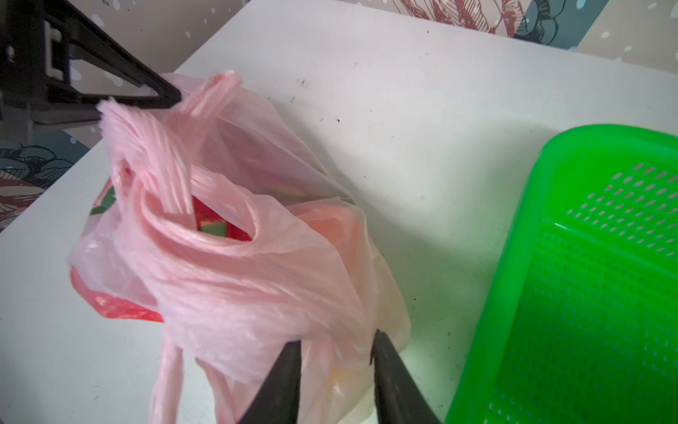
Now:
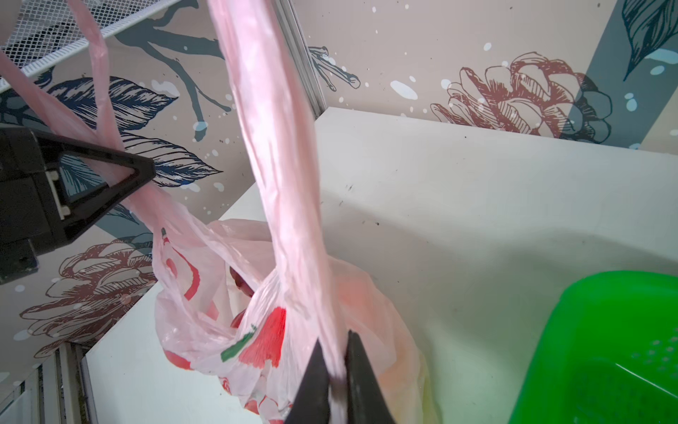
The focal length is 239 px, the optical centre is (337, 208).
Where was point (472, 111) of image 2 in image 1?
[436, 2]
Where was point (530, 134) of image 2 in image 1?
[488, 32]
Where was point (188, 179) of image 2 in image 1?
hidden
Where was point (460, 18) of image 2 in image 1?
out of view
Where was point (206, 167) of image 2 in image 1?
hidden
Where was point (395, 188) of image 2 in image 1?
[355, 83]
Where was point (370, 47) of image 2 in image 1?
out of view
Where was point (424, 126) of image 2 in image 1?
[384, 18]
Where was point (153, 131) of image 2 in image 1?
out of view
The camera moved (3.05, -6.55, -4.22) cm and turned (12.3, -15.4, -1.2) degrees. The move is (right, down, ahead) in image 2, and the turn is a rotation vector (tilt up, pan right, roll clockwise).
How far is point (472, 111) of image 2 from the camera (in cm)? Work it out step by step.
In image 1: (436, 2)
Lens distortion: small, but non-square pixels can throw off triangulation
Estimated depth ≈ 45.3 cm
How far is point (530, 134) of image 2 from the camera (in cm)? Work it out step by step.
In image 1: (488, 32)
Lens distortion: small, but non-square pixels can throw off triangulation
Estimated depth ≈ 41.5 cm
